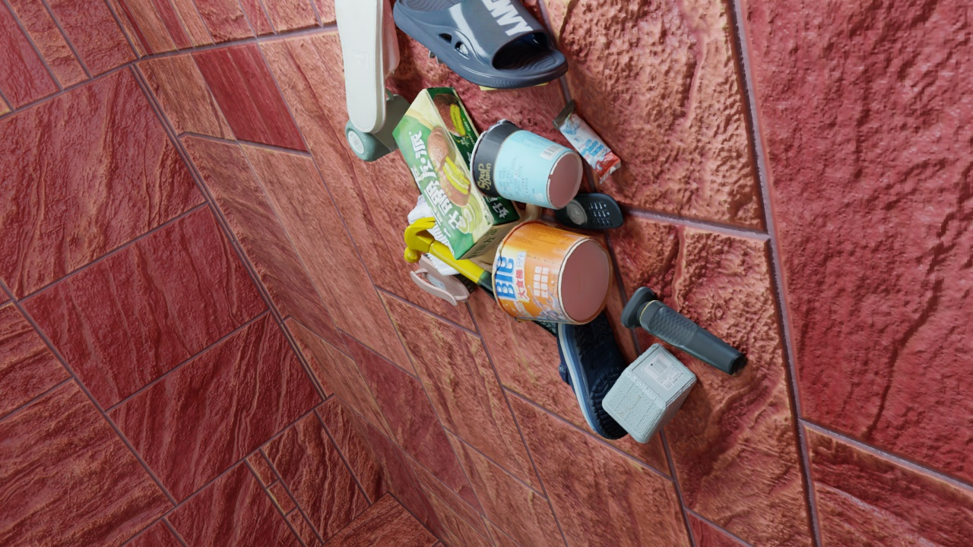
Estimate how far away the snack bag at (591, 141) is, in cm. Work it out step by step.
Edges: (560, 111), (611, 173)
True size: about 9.9 cm
Apparent size = sqrt((611 - 560)^2 + (173 - 111)^2) = 80 px
Focal length: about 700 px
Distance = focal length * true size / apparent size = 700 * 9.9 / 80 = 86.6 cm
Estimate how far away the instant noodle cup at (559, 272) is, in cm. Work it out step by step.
Edges: (492, 272), (611, 272)
True size: about 16.8 cm
Apparent size = 611 - 492 = 119 px
Distance = focal length * true size / apparent size = 700 * 16.8 / 119 = 98.8 cm
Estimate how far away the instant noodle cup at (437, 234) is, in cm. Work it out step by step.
Edges: (417, 199), (458, 273)
True size: about 15.7 cm
Apparent size = sqrt((458 - 417)^2 + (273 - 199)^2) = 85 px
Distance = focal length * true size / apparent size = 700 * 15.7 / 85 = 129.3 cm
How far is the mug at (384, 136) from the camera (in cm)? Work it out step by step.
Edges: (352, 150), (409, 103)
True size: about 12.6 cm
Apparent size = sqrt((409 - 352)^2 + (150 - 103)^2) = 74 px
Distance = focal length * true size / apparent size = 700 * 12.6 / 74 = 119.2 cm
